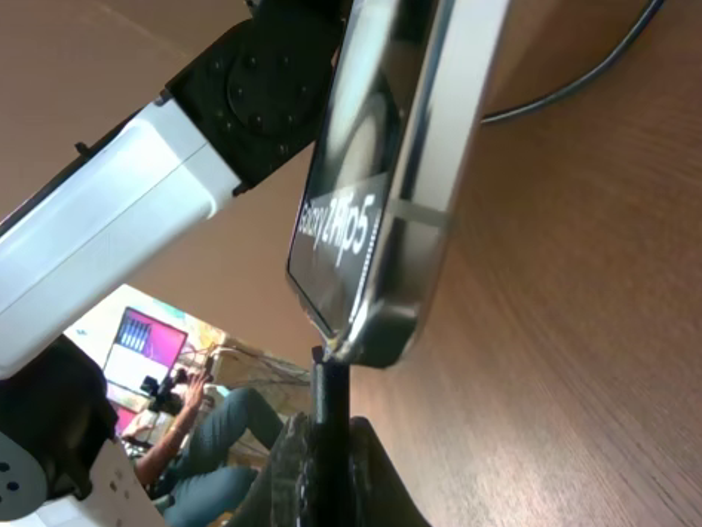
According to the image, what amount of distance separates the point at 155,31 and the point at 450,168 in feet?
2.581

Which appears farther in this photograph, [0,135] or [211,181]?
[0,135]

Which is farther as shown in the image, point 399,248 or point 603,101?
point 603,101

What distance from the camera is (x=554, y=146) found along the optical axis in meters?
0.539

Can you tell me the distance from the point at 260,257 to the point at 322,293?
78.5 centimetres

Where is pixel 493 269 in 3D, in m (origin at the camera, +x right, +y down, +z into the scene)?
(0.157, 0.007, 0.537)

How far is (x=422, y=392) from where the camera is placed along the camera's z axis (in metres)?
0.550

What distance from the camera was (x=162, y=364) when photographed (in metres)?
2.584

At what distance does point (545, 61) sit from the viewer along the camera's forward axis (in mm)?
657

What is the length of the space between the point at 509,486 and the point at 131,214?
334 millimetres

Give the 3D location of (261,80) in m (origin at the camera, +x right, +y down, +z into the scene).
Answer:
(-0.038, -0.079, 0.206)

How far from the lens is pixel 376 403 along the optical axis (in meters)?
0.643

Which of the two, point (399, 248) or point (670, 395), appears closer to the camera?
point (399, 248)

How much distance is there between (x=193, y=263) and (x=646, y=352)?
0.701m

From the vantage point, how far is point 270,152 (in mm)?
219

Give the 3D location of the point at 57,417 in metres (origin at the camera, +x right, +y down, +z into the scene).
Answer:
(-0.176, 0.092, 0.281)

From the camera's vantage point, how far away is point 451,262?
2.080 ft

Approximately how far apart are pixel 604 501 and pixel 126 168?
0.335 metres

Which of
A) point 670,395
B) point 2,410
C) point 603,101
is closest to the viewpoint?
point 2,410

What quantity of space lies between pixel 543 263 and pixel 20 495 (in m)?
0.438

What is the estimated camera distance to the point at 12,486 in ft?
0.863

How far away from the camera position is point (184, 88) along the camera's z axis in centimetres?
21.0

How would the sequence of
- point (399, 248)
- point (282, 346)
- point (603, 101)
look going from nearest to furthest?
point (399, 248)
point (603, 101)
point (282, 346)
